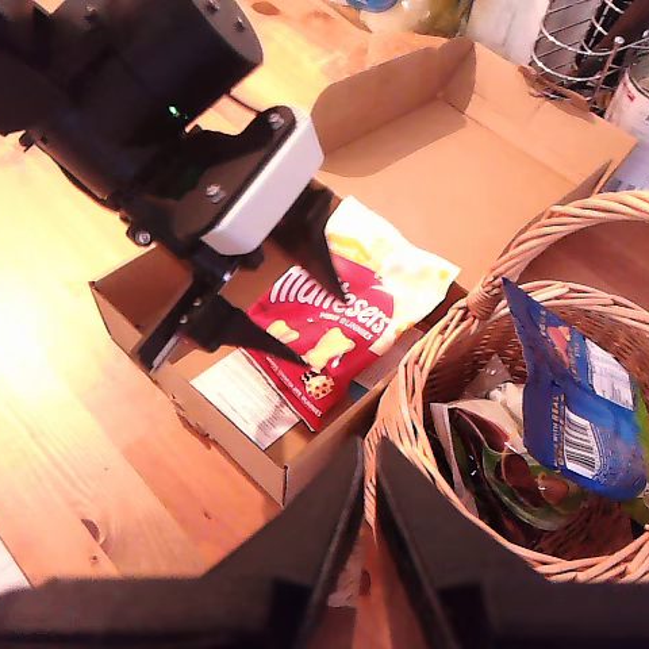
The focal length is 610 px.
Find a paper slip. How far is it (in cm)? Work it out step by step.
Pixel: (246, 398)
Opposite edges: (214, 364), (280, 436)
Span in the image = √((280 − 214)² + (436 − 364)²) = 98 px
True span ≈ 7.8 cm
Distance from the camera = focal length × true span ÷ span in the image = 610 × 7.8 ÷ 98 = 48.6 cm
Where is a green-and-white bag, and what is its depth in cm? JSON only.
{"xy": [506, 465], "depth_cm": 37.6}
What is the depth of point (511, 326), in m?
0.42
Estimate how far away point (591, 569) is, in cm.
30.8
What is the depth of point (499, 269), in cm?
33.2
